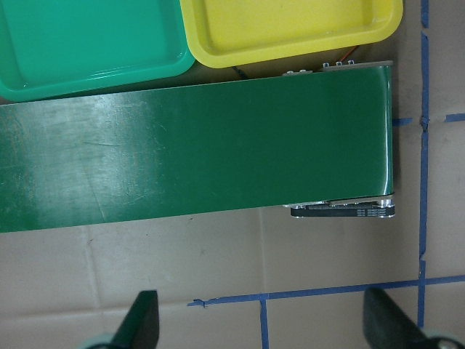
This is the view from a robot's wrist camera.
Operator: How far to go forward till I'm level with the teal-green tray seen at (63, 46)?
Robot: 11.3 in
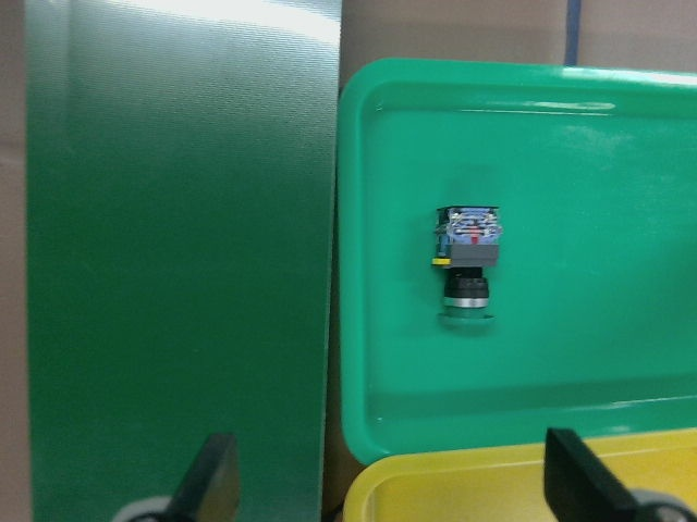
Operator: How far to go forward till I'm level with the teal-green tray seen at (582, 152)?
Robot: 8.2 in
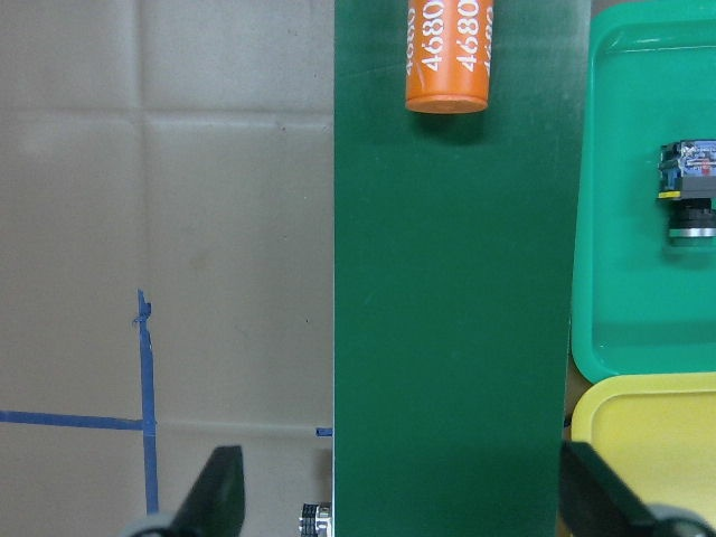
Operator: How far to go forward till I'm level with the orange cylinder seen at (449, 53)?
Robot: 4.8 in
